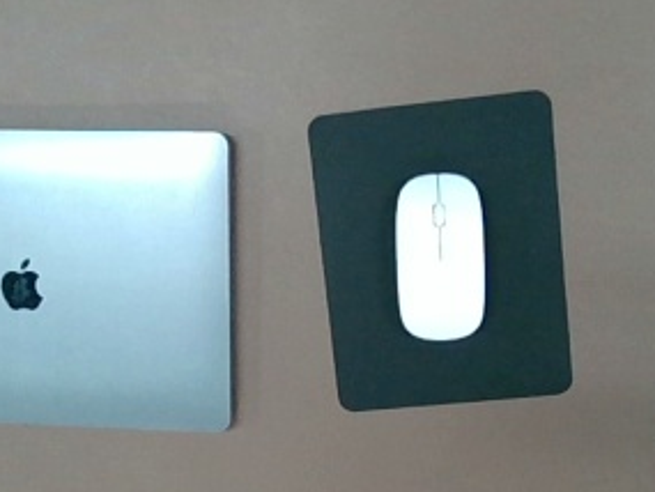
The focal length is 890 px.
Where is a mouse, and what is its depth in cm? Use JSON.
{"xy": [440, 208], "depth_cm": 59.3}
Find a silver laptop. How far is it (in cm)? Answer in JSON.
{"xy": [14, 277], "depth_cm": 63.4}
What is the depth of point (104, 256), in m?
0.626
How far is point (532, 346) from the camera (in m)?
0.619
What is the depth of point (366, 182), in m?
0.610
